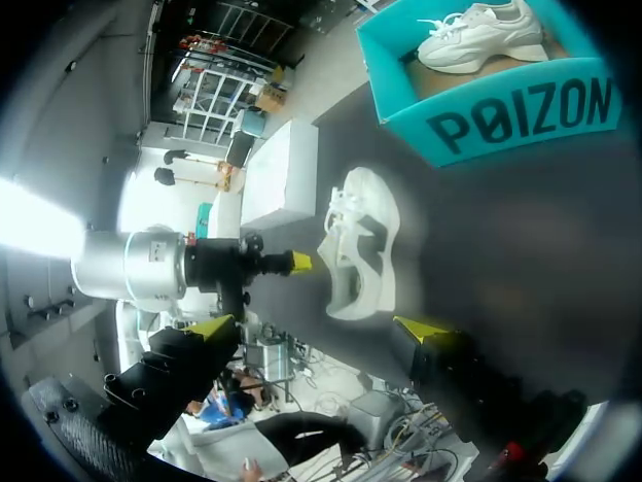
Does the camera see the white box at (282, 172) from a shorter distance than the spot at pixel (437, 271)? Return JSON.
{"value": false}

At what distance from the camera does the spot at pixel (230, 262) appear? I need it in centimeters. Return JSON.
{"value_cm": 27}

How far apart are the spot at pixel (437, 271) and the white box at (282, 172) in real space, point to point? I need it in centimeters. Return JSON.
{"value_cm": 45}

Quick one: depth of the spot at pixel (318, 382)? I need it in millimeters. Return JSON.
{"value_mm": 1646}

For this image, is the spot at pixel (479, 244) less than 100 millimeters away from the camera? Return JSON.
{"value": false}

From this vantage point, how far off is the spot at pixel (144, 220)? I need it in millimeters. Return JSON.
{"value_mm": 3403}

